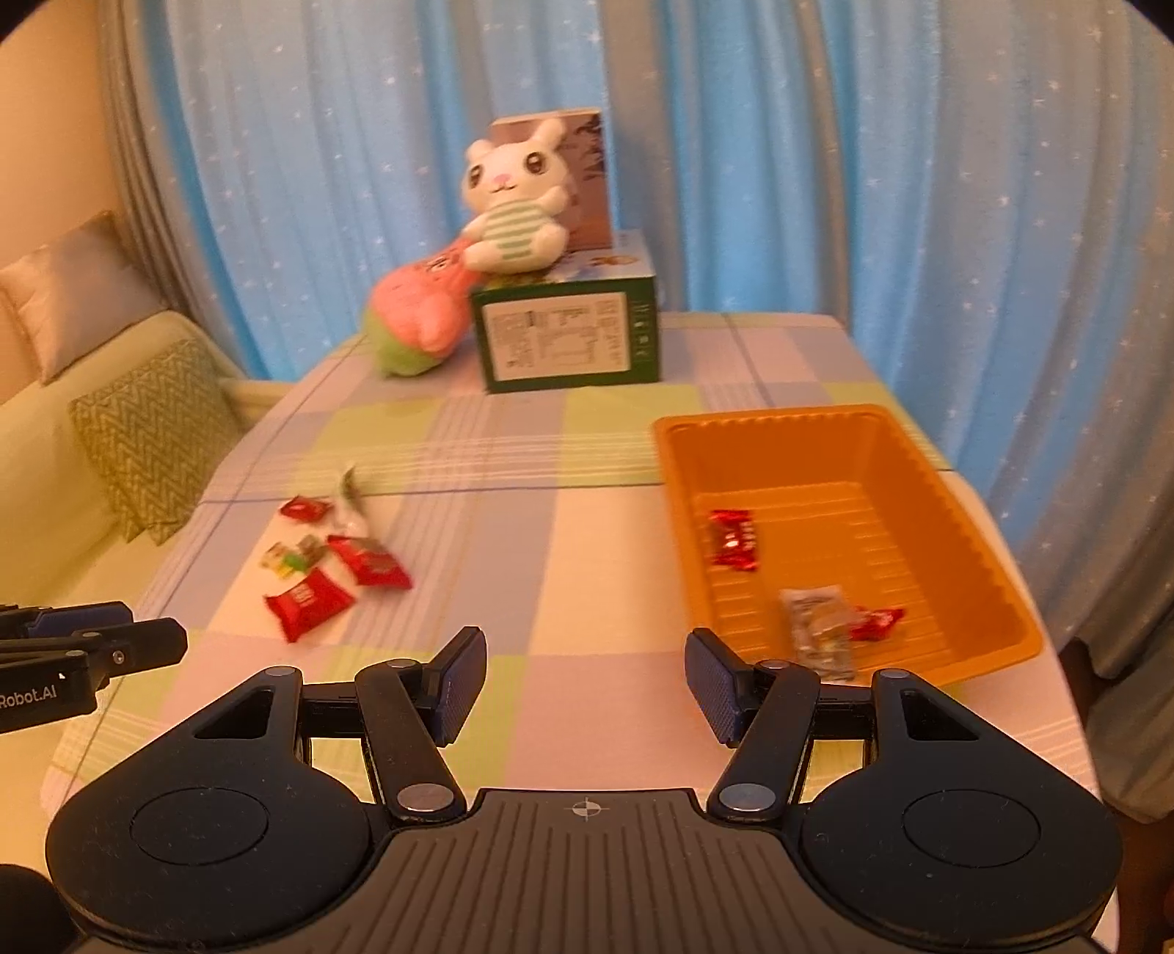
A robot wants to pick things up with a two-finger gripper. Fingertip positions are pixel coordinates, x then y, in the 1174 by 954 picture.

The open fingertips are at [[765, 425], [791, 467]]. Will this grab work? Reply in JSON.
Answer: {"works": true}

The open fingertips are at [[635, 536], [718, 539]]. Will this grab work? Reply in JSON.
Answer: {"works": true}

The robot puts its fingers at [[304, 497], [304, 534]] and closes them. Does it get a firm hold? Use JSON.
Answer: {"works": true}

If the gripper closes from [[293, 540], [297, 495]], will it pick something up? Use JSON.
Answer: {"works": true}

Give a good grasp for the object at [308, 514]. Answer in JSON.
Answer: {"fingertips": [[285, 534], [327, 493]]}

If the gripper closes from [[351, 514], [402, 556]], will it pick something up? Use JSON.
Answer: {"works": false, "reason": "slips"}

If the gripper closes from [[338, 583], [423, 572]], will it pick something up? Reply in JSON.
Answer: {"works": false, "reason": "slips"}

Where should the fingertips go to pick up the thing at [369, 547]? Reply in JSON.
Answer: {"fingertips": [[343, 589], [398, 550]]}

